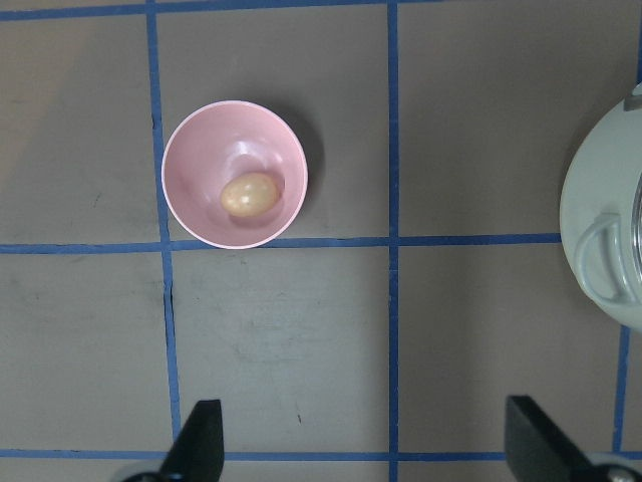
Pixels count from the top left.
Could you tell me how far to the left or right the egg is from the fingers in meters? Answer: left: 0.084m
Along the direction of approach, how far does the egg lie ahead of the tips in meters? Answer: around 0.299m
